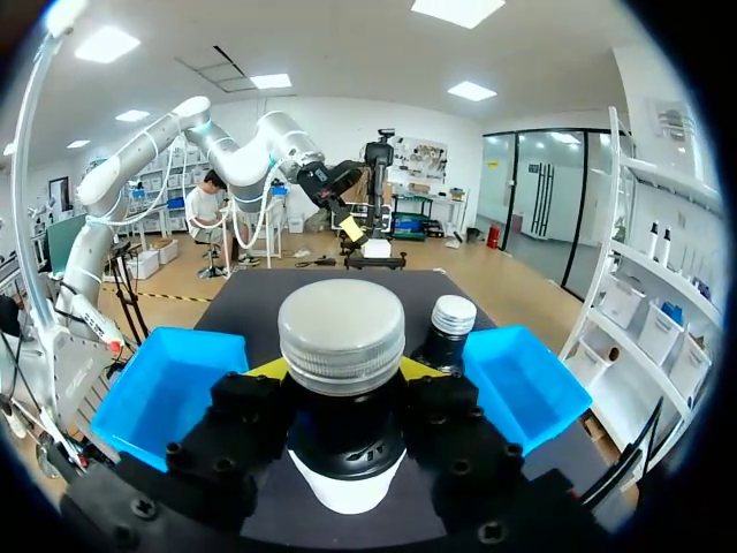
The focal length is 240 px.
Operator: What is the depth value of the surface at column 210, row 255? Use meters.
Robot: Around 2.350 m.
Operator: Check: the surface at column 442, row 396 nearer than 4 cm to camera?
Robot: No.
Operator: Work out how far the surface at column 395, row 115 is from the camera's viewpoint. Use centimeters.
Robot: Around 376.7 cm.
